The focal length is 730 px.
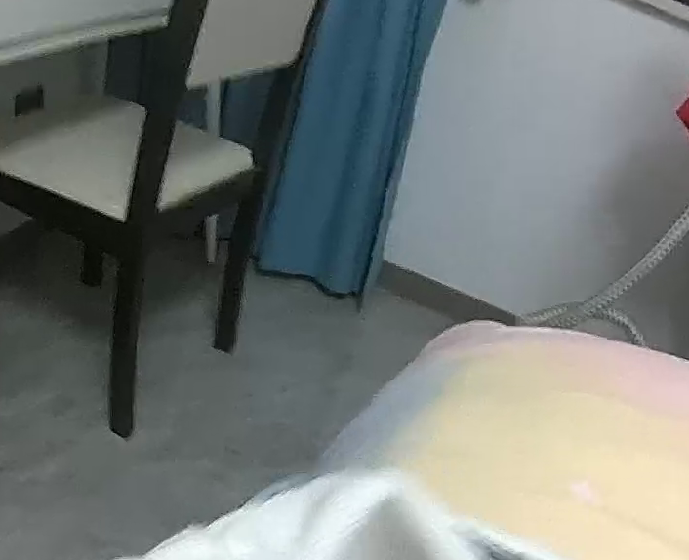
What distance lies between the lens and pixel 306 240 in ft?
5.597

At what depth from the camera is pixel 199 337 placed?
4.778 ft

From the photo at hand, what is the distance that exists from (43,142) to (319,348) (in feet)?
2.286

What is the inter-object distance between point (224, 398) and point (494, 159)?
0.804 metres

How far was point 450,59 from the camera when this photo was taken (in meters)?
1.572

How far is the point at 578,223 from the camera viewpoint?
1.564 m

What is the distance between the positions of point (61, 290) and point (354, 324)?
64.9cm

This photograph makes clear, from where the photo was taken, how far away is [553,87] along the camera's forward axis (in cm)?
148.7

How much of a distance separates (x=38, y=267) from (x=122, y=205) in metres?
0.646

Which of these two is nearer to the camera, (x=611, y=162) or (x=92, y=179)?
(x=92, y=179)

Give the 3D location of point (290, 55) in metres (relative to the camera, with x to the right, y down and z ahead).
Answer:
(-0.079, -0.372, 1.155)

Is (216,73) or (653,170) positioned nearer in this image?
(216,73)

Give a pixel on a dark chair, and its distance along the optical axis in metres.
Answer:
(167, 130), 0.948 metres

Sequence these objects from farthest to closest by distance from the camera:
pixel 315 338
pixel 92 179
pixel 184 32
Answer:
pixel 315 338 → pixel 92 179 → pixel 184 32

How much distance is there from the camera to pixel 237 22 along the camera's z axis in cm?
96.8

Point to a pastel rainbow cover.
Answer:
(643, 461)

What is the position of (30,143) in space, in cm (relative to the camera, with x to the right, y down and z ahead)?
(-52.3, -25.1, 115.1)

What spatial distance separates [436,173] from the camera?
1681 millimetres

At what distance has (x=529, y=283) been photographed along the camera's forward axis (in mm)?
1666
